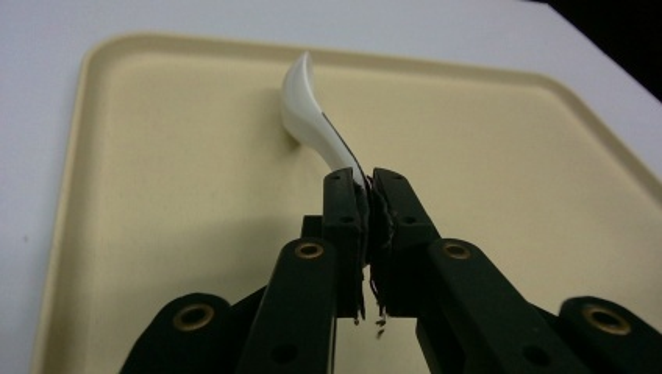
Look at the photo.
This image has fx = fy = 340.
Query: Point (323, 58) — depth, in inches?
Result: About 9.0in from the camera.
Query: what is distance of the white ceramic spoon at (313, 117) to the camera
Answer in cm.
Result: Looks like 14.6cm.
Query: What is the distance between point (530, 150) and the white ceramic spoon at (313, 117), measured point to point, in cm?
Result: ~18.9cm
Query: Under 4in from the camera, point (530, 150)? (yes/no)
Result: No.
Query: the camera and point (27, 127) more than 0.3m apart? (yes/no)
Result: No.
